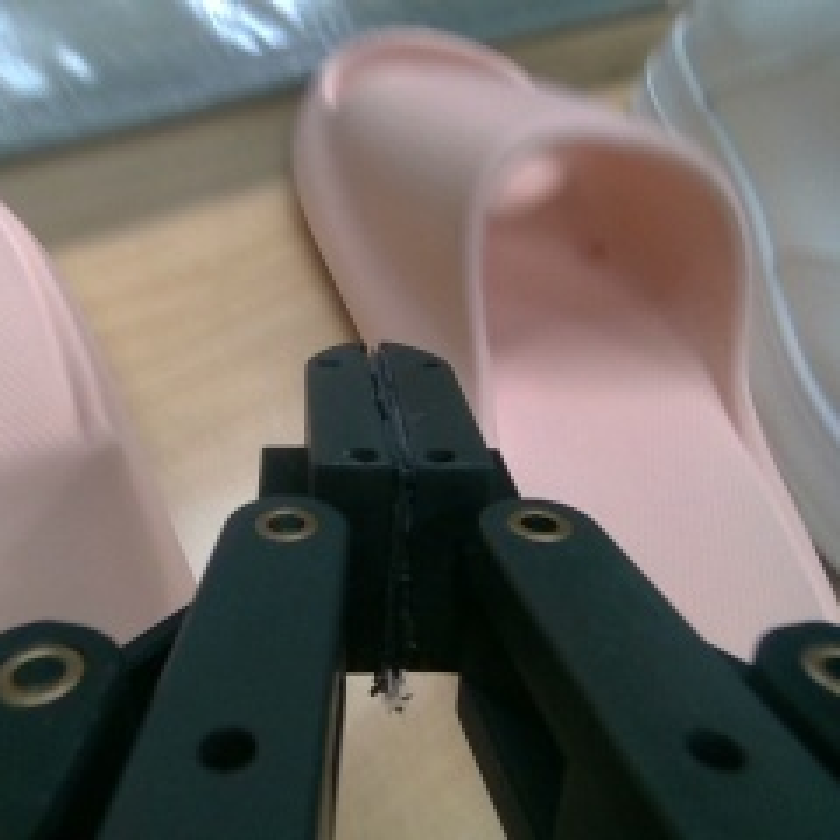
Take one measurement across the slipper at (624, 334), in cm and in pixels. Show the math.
True size ≈ 19.1 cm
Opposite edges: (337, 54), (790, 497)
Size in pixels = √((790 − 337)² + (497 − 54)²) = 634 px
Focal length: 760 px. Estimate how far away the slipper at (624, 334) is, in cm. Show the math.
Depth = focal length × true size ÷ size in pixels = 760 × 19.1 ÷ 634 = 22.9 cm
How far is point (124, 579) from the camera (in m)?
0.177
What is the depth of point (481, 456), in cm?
8.5
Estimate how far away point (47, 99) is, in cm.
27.2
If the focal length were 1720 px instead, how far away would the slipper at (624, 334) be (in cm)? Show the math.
Depth = focal length × true size ÷ size in pixels = 1720 × 19.1 ÷ 634 = 51.8 cm
